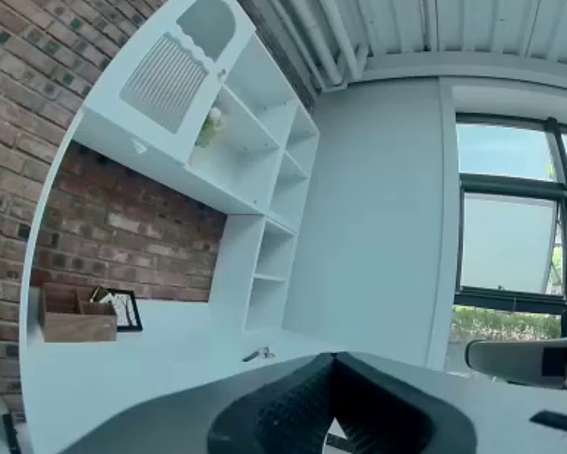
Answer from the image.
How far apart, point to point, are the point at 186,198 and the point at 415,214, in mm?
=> Best guess: 1218 millimetres.
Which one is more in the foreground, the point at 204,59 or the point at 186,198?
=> The point at 204,59 is closest.
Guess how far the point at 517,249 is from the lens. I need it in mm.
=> Its depth is about 1032 millimetres.
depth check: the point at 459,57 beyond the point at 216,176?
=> yes
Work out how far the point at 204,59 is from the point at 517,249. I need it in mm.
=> It comes to 2056 millimetres.
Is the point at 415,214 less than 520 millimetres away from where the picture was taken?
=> no
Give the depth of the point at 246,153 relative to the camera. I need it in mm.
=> I'd estimate 1111 millimetres.
